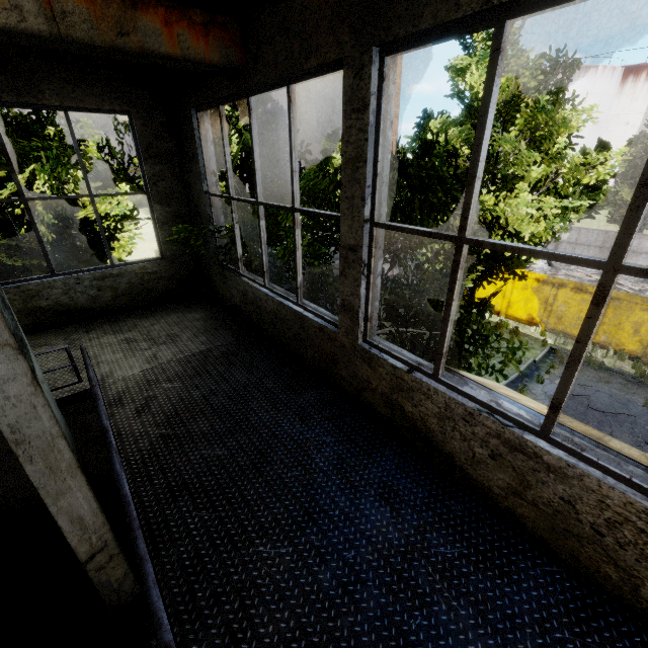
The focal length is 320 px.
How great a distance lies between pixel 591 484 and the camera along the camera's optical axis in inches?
85.0

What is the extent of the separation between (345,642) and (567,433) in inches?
84.0

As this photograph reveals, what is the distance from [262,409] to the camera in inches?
159

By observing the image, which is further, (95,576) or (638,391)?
(638,391)

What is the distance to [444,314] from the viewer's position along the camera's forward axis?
108 inches

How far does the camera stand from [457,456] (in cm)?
300

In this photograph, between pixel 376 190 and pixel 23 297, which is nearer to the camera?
pixel 376 190

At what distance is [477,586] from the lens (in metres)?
2.36

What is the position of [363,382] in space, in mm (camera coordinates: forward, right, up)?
(3793, 468, -682)

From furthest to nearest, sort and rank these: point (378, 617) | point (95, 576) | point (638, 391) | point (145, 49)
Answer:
point (638, 391) > point (95, 576) > point (145, 49) > point (378, 617)

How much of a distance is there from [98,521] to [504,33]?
6876 mm

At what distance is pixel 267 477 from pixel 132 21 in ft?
15.0

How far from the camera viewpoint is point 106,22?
300 cm

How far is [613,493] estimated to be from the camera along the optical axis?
2074 mm

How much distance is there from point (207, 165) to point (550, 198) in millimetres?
8150

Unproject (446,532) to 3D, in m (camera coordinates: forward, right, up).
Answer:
(2.71, 1.02, -1.74)

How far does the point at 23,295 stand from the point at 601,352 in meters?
18.2

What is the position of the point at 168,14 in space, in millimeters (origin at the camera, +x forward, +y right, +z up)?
(3246, -1557, 3099)

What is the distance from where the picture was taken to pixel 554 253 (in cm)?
201

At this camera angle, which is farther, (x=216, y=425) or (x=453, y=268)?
(x=216, y=425)

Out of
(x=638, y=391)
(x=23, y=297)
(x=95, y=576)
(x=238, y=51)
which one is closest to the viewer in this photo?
(x=238, y=51)

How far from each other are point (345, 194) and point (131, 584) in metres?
7.02

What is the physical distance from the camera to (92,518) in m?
4.61
